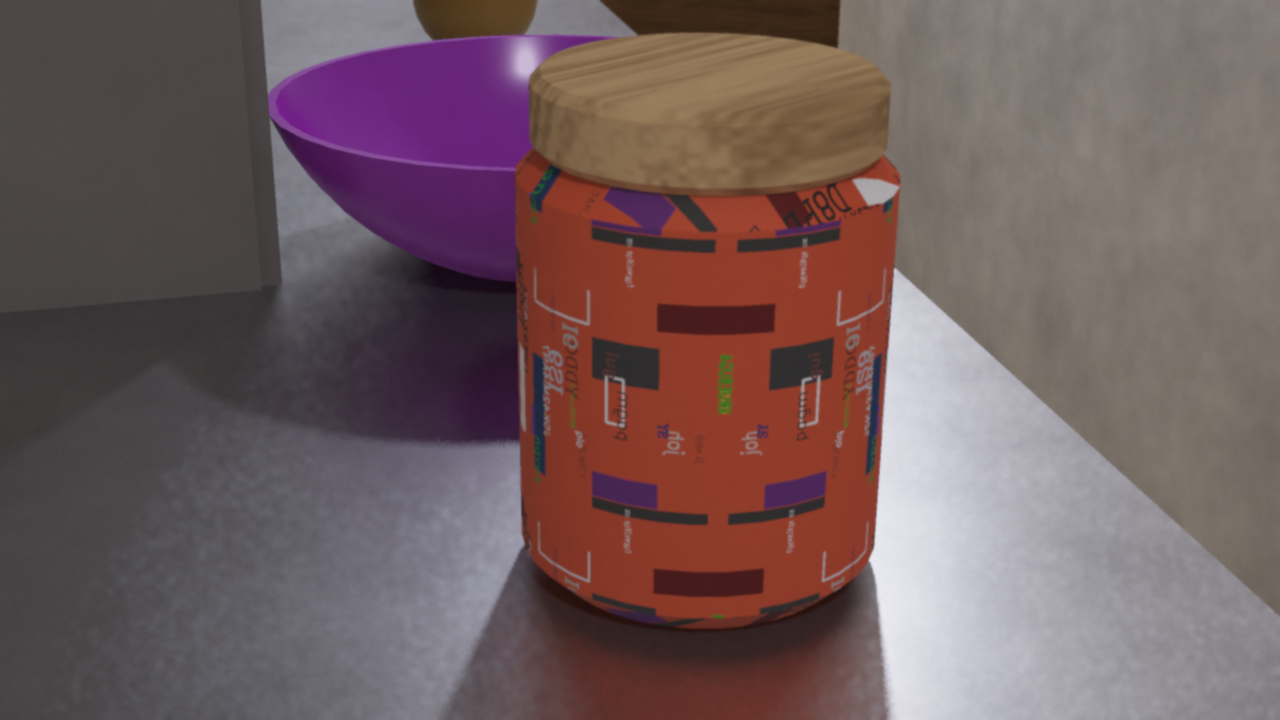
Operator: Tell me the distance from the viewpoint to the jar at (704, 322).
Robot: I'd say 0.306 m.
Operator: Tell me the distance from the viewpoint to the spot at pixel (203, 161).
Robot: I'd say 0.489 m.
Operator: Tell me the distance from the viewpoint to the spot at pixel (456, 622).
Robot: I'd say 0.338 m.
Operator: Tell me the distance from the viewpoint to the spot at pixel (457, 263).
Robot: I'd say 0.501 m.
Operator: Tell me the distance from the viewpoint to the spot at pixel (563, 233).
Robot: I'd say 0.311 m.
